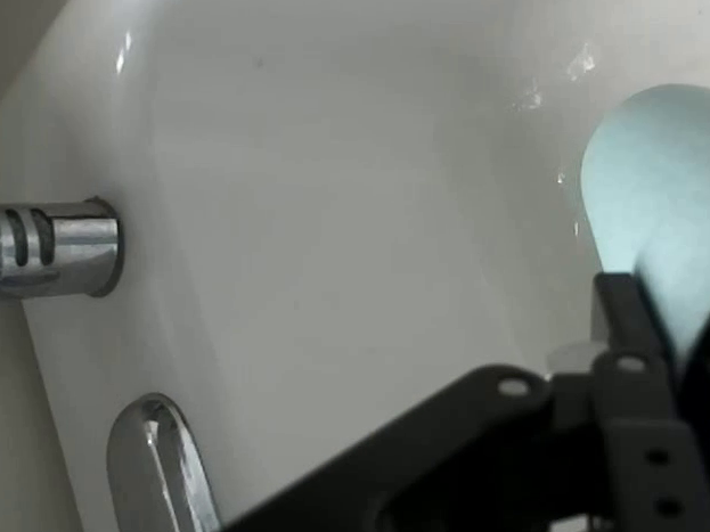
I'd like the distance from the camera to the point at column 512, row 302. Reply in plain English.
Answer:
The depth is 447 mm.
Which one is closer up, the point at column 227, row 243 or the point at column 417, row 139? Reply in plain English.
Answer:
That's the point at column 227, row 243.
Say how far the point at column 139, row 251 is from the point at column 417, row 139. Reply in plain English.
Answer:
Close to 162 mm.
